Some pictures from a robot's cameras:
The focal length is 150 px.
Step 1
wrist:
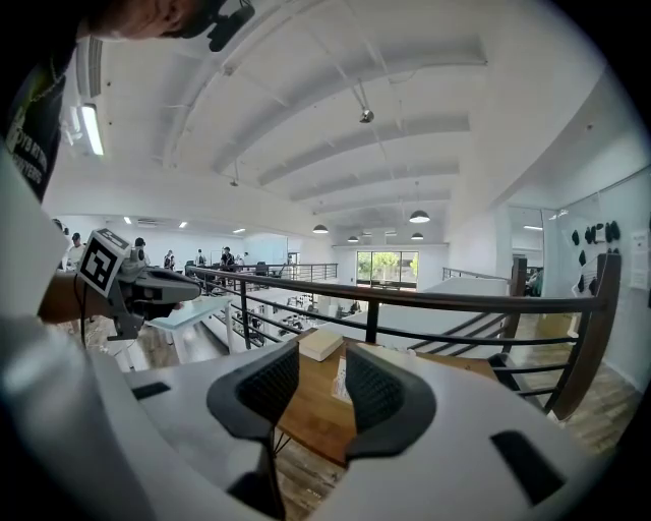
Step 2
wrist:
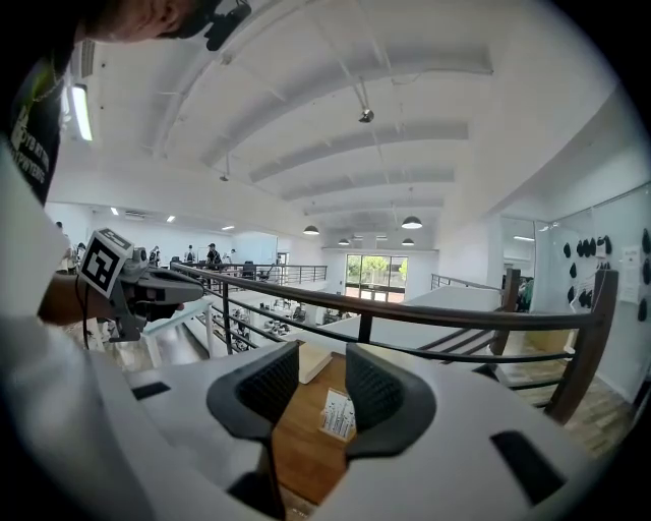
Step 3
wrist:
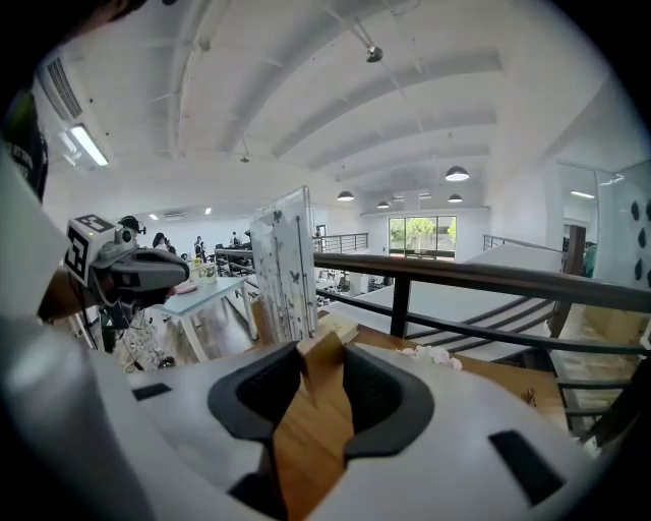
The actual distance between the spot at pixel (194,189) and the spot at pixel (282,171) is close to 2.63m.
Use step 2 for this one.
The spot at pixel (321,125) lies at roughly 2.37m from the camera.
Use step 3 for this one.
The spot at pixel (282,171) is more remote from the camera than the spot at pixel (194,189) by 1.31m.
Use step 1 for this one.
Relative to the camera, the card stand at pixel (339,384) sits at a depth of 0.42m.
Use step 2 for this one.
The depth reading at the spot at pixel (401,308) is 0.66m.
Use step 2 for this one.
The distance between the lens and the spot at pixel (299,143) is 2.91m.
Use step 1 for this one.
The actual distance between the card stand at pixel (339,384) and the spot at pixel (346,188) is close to 5.05m.
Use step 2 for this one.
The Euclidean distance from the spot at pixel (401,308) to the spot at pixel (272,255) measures 5.33m.
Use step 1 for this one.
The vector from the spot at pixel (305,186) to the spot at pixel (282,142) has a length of 2.12m.
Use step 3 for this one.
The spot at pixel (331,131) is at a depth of 3.18m.
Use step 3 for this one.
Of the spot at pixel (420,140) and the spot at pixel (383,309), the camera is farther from the spot at pixel (420,140).
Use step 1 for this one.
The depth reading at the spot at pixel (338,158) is 3.44m.
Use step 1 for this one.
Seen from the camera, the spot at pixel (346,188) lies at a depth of 4.56m.
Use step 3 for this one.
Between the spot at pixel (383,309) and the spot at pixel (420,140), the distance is 4.85m.
